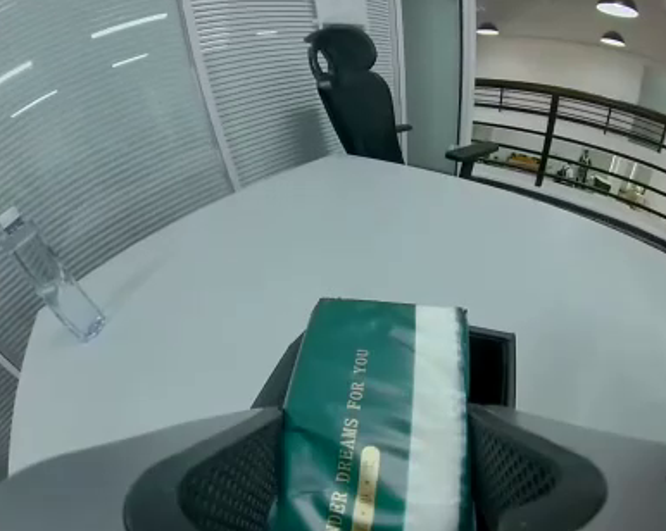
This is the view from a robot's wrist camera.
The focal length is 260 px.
[request] Let me know the depth of the green-and-white tissue pack at (351, 416).
[reply] Roughly 3.0 inches.
[request] Quick one: depth of the spot at (528, 483)?
[reply] That's 1.6 inches.
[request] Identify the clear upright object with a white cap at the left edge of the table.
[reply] It is a clear bottle with a white cap.
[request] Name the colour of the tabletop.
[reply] White.
[request] How far back from the lens is the spot at (501, 178)?
[reply] 84.5 inches or so.
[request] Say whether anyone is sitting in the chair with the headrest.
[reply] No, it's empty.
